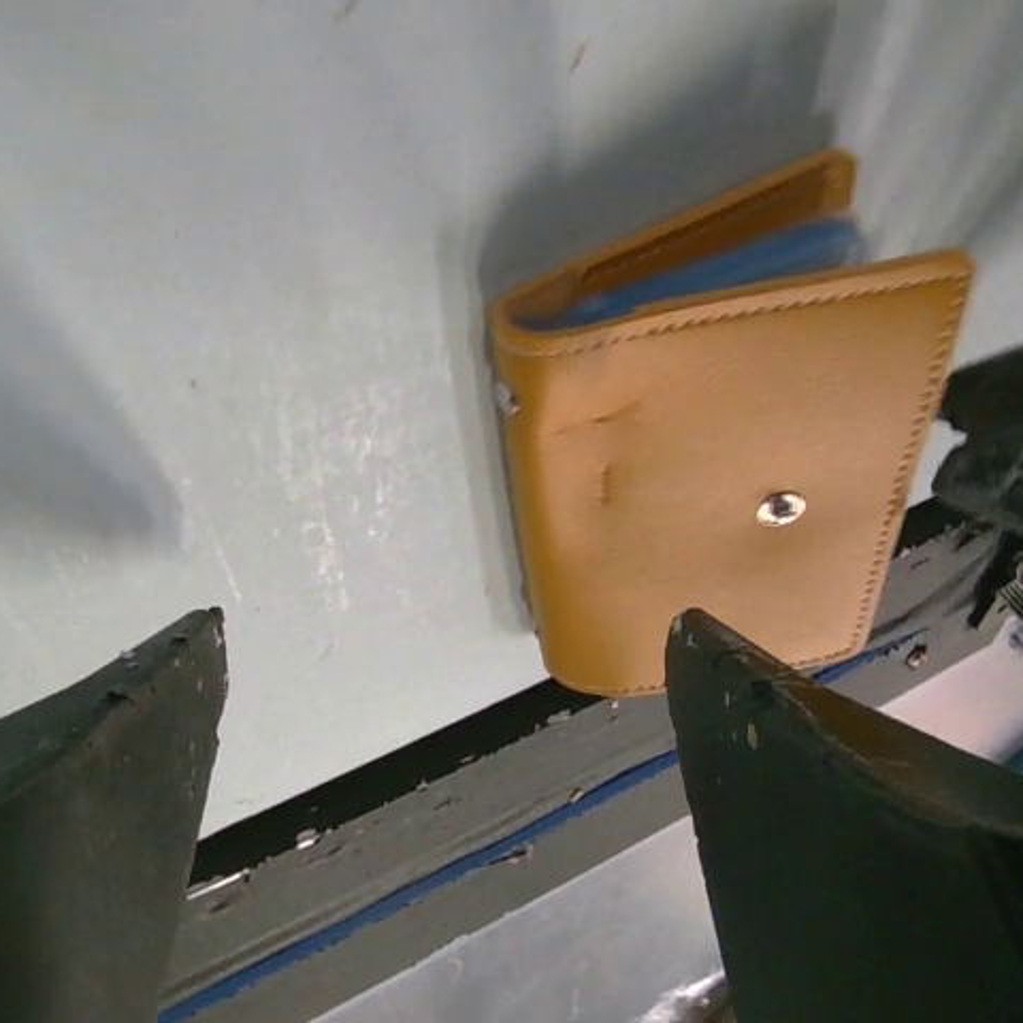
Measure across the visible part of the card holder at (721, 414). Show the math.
True size ≈ 7.6 cm
Edge pixels: (509, 460), (939, 388)
Size in pixels = √((939 - 509)² + (460 - 388)²) = 436 px
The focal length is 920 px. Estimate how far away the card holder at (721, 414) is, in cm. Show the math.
Distance = focal length · true size / size in pixels = 920 · 7.6 / 436 = 16.0 cm
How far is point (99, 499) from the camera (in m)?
0.137
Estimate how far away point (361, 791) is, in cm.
23.5
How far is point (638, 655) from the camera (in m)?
0.205
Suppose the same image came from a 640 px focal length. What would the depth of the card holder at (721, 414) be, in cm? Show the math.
Distance = focal length · true size / size in pixels = 640 · 7.6 / 436 = 11.2 cm
